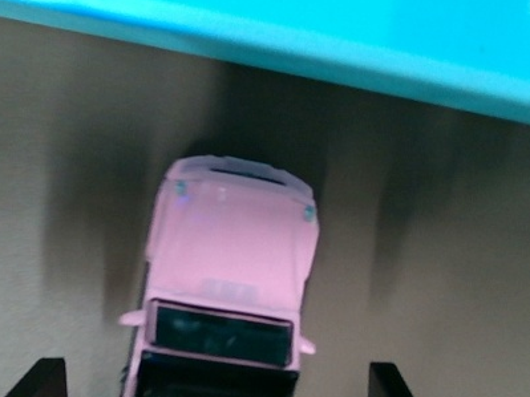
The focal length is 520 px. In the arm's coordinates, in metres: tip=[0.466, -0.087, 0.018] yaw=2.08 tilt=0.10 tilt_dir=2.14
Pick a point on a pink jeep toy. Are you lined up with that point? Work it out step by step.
Pink jeep toy: pixel (219, 329)
Spot straight below the gripper: (221, 372)
Offset right in the image: about -0.002 m
Offset up in the image: about 0.022 m
Image right, in the arm's axes = (cos(yaw), sin(yaw)) = (cos(2.08), sin(2.08)) = (-0.487, 0.873)
Image up, in the arm's axes = (-sin(yaw), cos(yaw)) = (-0.873, -0.487)
Move = offset right * image right + offset up * image up = -0.002 * (-0.487, 0.873) + 0.022 * (-0.873, -0.487) = (-0.018, -0.012) m
Goal = tip + move = (0.466, -0.087) + (-0.018, -0.012) = (0.448, -0.099) m
Distance to move = sqrt((-0.018)^2 + (-0.012)^2) = 0.022 m
Lined up (within 0.02 m)? 0.022 >= 0.02, so no
